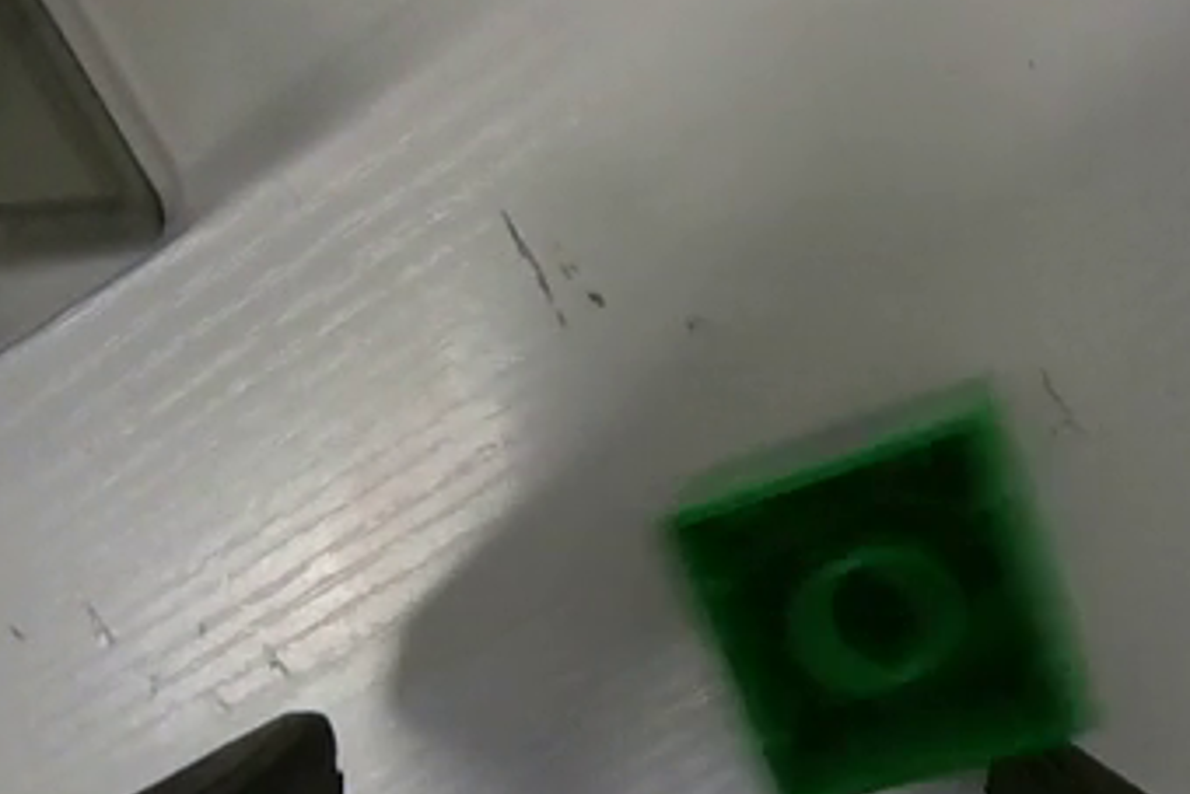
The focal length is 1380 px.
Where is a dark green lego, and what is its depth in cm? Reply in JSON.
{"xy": [869, 571], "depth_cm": 13.5}
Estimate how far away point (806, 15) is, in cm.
13.2
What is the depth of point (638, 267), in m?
0.141
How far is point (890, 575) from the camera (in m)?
0.135
